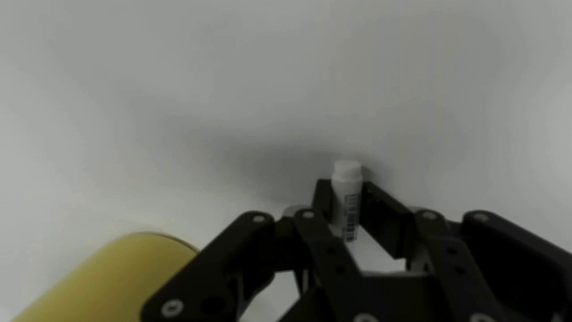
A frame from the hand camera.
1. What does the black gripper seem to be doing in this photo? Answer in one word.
Grasping
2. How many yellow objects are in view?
There is one yellow object in view.
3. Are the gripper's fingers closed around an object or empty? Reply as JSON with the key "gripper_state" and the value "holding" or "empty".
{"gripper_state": "holding"}
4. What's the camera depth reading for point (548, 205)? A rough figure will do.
roughly 0.17 meters
